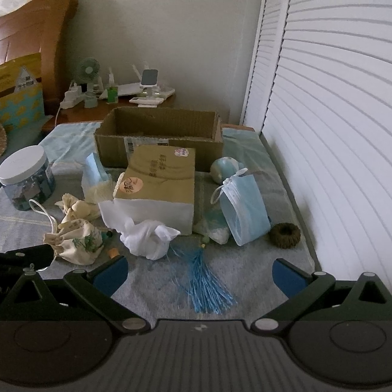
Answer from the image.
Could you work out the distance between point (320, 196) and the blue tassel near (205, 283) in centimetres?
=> 20.8
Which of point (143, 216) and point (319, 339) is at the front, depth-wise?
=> point (319, 339)
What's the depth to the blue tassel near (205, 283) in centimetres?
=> 23.6
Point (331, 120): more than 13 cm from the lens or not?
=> Yep
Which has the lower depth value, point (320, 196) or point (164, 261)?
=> point (164, 261)
